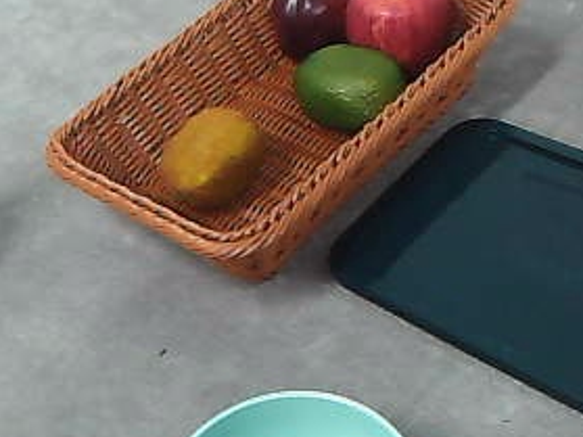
How far does the spot at pixel <331, 348> sit from the wicker basket @ <128, 122> in millimetres? Number only.
222

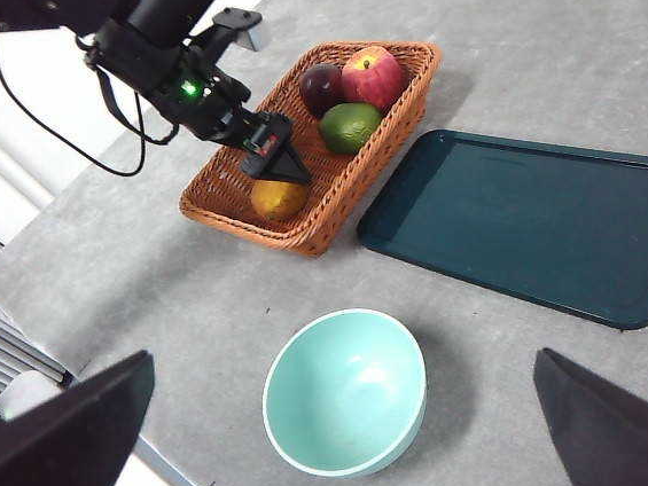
How far does the golden fruit @ <279, 197> sit from the desk @ <541, 37> in millimetres? Number only.
361

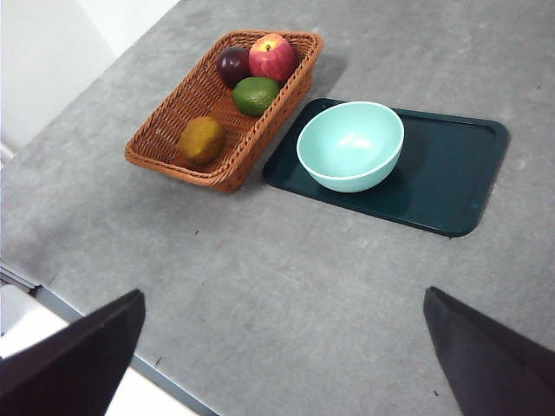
How far does the bowl @ <350, 145> sit from the tray @ <452, 174> in millimetres? Number only.
124

